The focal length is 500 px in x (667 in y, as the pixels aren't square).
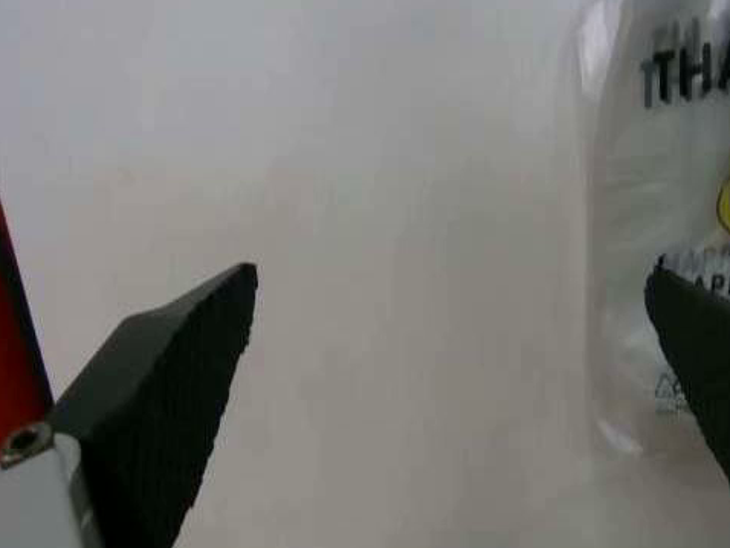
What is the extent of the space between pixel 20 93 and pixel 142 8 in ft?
0.537

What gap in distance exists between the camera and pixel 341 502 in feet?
1.901

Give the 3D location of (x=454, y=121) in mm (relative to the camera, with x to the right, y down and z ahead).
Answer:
(85, -107, 462)

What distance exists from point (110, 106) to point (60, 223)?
0.411 feet

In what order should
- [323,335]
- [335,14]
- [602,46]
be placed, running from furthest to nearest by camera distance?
[323,335] → [335,14] → [602,46]

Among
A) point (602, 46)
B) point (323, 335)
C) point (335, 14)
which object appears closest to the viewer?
point (602, 46)

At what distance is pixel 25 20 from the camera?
1.761 ft

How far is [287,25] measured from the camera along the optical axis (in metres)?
0.478

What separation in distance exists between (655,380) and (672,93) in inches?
7.36

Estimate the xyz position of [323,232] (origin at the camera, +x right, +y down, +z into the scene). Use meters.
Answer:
(-0.041, -0.032, 0.515)

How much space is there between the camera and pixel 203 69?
0.506m

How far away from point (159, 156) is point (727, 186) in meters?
0.538

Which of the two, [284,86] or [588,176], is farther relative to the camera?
[284,86]

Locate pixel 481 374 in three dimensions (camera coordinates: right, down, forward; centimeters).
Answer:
(12.2, 7.9, 50.8)

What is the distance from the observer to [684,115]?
1.279ft

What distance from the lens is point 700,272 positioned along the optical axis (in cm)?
40.2

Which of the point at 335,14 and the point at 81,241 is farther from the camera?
the point at 81,241

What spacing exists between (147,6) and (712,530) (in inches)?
27.65

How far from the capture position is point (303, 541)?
1.979ft

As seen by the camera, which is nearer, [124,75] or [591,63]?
[591,63]

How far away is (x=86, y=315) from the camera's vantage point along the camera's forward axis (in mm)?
602

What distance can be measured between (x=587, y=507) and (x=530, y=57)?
35.6cm

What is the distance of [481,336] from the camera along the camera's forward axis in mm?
500
